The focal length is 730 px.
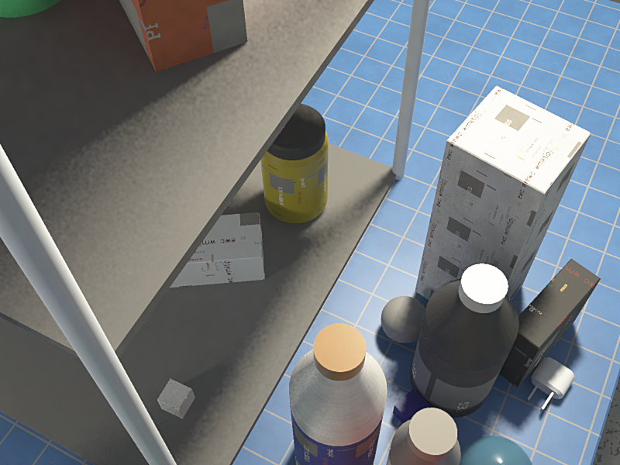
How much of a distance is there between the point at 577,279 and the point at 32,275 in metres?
0.454

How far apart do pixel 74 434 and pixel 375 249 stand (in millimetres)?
305

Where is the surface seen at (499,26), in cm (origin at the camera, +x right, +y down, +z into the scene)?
(22.2, -24.1, 85.6)

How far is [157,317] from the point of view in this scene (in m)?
0.640

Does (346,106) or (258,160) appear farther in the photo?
(346,106)

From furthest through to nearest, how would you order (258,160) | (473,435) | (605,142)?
(605,142) → (473,435) → (258,160)

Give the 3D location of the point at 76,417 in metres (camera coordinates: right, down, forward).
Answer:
(-0.188, 0.149, 0.590)

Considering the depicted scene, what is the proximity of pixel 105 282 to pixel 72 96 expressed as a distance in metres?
0.123

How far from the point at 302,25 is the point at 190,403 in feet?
1.045

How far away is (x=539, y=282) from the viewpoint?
0.663 metres

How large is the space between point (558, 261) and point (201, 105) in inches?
16.22

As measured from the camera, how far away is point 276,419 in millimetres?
594

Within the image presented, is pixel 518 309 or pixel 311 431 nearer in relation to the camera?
pixel 311 431

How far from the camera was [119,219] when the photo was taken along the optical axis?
354 millimetres

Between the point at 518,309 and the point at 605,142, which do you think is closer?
the point at 518,309

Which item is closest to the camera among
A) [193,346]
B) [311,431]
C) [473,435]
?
[311,431]

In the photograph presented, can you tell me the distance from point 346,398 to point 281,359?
18.9 cm

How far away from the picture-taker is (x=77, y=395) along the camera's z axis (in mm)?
600

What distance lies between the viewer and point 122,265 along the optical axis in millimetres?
339

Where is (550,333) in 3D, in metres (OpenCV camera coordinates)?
(0.181, 0.076, 0.550)

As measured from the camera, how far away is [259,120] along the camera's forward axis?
0.389 metres

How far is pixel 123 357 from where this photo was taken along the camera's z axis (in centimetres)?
61.9

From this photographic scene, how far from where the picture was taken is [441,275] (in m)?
0.611
